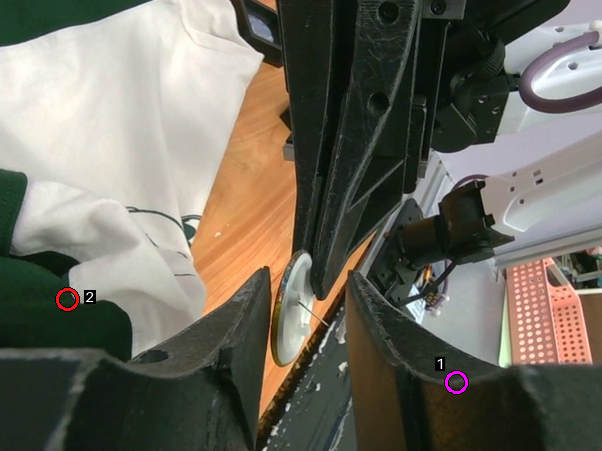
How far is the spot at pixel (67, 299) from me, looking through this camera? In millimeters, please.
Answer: 169 mm.
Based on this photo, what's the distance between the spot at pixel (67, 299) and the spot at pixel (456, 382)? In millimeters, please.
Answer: 171 mm.
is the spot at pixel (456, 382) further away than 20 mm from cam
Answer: Yes.
